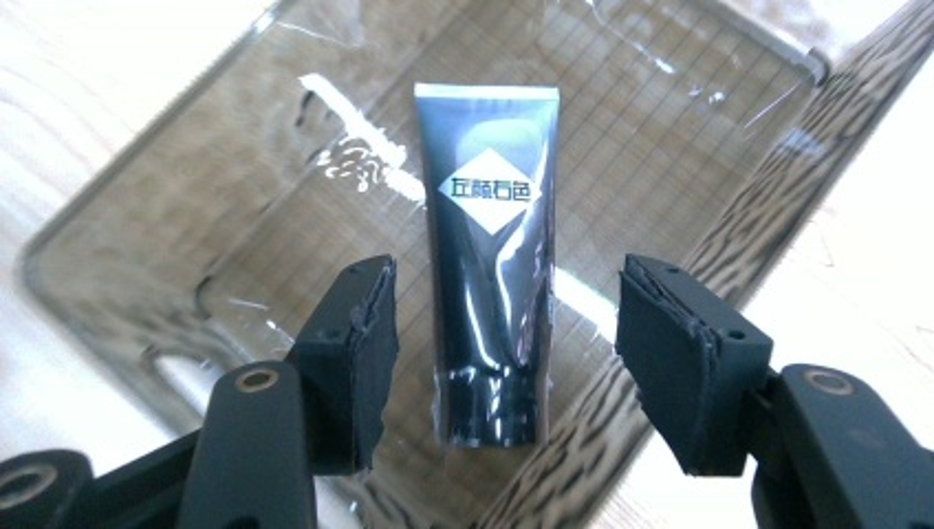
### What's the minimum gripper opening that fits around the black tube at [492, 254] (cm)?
4.5 centimetres

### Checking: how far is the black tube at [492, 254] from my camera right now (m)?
0.174 metres

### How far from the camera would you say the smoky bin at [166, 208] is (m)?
0.156 metres

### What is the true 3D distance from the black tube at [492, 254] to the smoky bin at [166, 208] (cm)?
11.0 centimetres

